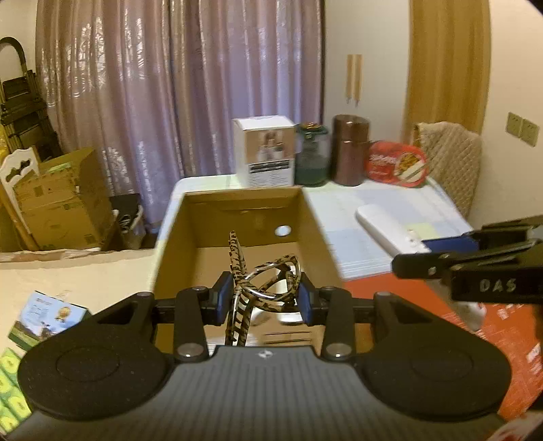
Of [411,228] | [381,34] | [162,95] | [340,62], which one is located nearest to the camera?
[411,228]

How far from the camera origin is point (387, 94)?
79.4 cm

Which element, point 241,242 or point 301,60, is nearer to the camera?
point 241,242

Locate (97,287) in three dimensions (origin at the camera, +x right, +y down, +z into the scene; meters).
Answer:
(-0.584, 0.251, 0.721)

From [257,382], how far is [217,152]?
154.2 centimetres

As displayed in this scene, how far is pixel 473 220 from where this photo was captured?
2.967ft

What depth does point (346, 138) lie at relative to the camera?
645mm

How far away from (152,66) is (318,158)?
1.19m

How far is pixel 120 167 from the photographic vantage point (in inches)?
58.98

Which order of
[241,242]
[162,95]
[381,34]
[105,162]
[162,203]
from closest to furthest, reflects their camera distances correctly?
[241,242]
[381,34]
[162,95]
[105,162]
[162,203]

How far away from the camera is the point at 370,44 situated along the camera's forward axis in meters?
0.80

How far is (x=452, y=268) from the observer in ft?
0.39

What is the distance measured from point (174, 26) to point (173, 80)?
33.2cm

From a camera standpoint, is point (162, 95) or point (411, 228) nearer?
point (411, 228)

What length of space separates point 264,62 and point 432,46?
950 mm

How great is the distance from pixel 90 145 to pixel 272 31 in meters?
1.35

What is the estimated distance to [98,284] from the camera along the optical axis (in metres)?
0.73

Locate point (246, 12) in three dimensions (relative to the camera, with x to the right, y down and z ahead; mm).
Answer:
(-106, -1135, 1078)

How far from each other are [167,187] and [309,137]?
1.28 meters

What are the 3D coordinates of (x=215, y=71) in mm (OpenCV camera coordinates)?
(-283, -827, 1266)

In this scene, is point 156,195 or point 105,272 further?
point 156,195

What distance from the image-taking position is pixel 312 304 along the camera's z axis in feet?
0.33

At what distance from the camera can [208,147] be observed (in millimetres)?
1493
